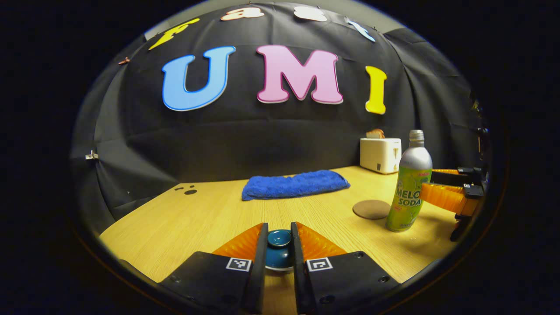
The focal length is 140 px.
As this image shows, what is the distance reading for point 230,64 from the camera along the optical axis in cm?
38.9

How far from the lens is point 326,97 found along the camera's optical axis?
458 mm

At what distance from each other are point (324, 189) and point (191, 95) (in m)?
0.587

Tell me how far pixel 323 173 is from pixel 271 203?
0.240m

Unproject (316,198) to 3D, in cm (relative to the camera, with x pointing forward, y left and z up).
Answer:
(33.9, -9.4, -10.5)

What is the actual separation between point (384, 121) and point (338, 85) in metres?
0.296

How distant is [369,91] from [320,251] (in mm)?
690

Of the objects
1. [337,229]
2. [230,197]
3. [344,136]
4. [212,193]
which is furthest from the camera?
[344,136]

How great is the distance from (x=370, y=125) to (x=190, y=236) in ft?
2.443

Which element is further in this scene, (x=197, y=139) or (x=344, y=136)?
(x=344, y=136)

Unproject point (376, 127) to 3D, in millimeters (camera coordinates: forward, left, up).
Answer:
(518, -448, 180)

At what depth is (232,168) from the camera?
0.532 meters

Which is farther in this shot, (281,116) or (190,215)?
(281,116)

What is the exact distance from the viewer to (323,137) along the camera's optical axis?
1.717 ft

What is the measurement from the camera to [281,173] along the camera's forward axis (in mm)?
552

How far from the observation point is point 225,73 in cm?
39.6

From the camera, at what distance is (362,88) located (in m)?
0.454

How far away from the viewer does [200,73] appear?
376 millimetres

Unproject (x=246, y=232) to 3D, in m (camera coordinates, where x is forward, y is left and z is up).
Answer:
(0.116, 0.031, -0.076)

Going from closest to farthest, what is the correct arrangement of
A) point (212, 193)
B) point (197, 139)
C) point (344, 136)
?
1. point (212, 193)
2. point (197, 139)
3. point (344, 136)

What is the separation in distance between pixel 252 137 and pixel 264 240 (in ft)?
1.442

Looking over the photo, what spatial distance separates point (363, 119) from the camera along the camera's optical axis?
1.652 feet
